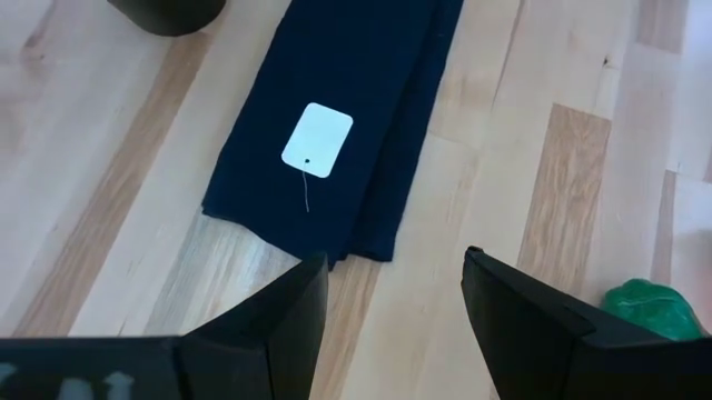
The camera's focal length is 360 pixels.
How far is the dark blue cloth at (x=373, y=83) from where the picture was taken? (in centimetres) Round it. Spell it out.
Twenty-six centimetres.
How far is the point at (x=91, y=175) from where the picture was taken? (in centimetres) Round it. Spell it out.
Twenty-five centimetres.
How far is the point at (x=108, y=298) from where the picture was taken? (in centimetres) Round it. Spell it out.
Twenty-three centimetres.
